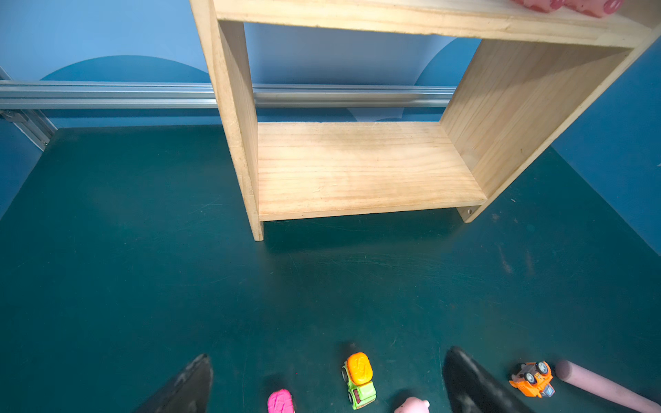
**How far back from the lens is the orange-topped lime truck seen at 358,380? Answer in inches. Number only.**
10.2

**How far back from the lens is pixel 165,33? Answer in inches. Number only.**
15.2

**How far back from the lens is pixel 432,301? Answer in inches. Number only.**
13.9

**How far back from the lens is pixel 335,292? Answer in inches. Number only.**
13.5

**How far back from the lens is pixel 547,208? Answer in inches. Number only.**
19.4

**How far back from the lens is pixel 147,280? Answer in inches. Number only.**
12.6

